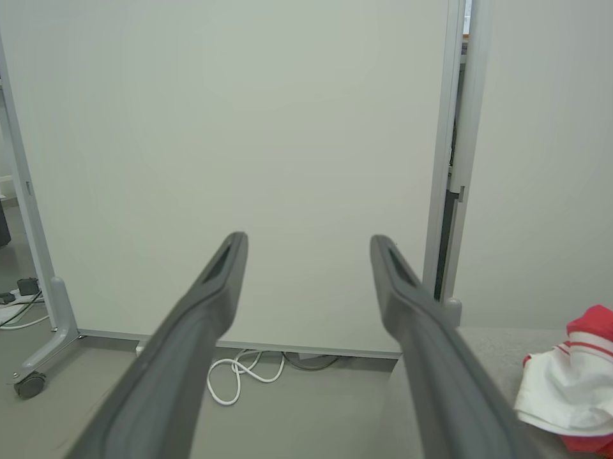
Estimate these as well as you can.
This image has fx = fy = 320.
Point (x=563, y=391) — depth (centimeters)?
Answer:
Point (x=563, y=391) sits about 26.0 cm away.
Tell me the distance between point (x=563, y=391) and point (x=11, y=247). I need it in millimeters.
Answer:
Around 2547 mm.
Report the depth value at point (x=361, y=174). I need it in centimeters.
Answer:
About 65.4 cm from the camera.
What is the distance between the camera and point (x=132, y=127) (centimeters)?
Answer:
About 68.8 cm from the camera.
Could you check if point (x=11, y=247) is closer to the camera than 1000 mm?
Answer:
No.
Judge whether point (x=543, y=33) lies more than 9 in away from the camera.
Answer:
Yes.
